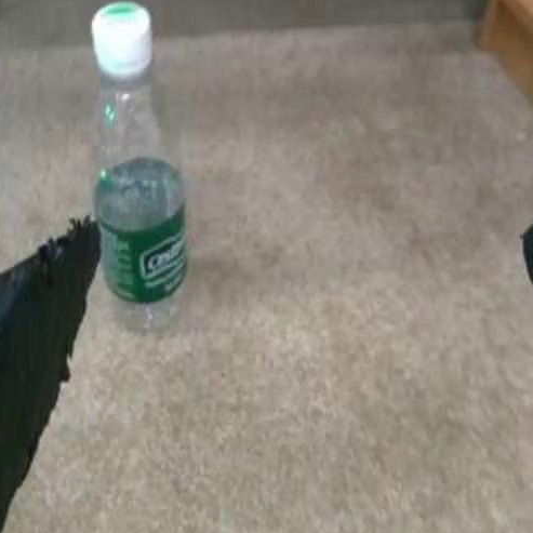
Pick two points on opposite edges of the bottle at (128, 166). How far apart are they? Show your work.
Physical size: about 5.1 cm
Edges: (97, 167), (177, 166)
Size in pixels = sqrt((177 - 97)^2 + (167 - 166)^2) = 80 px
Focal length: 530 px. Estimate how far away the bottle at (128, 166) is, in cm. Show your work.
Depth = focal length * physical size / size in pixels = 530 * 5.1 / 80 = 33.8 cm
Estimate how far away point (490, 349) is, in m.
0.41
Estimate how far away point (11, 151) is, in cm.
51.1
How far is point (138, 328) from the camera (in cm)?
40.3
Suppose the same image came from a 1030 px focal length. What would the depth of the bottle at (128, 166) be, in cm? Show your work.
Depth = focal length * physical size / size in pixels = 1030 * 5.1 / 80 = 65.7 cm
